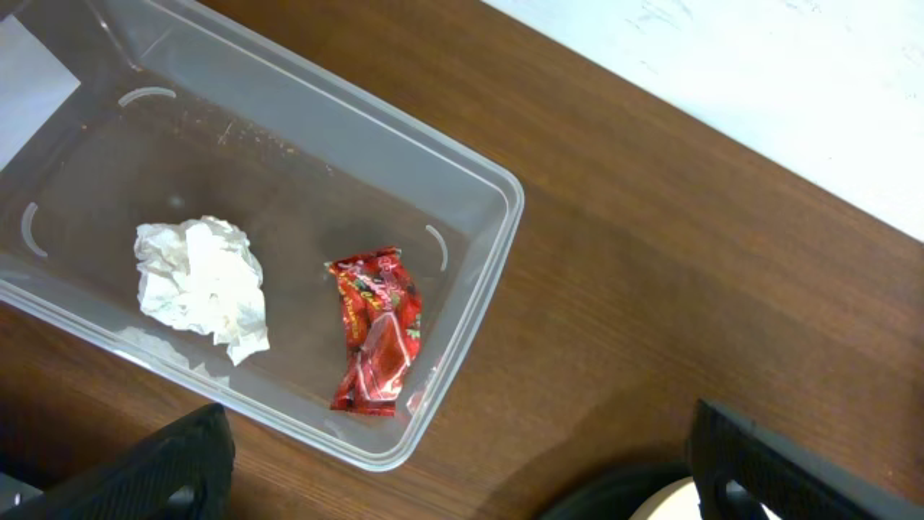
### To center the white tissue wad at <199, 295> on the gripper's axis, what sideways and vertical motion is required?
left 6.6in, then down 3.1in

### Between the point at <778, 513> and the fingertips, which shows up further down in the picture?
the point at <778, 513>

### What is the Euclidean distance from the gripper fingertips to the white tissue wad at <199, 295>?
10.4in

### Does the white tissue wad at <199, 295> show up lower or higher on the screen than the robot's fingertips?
higher

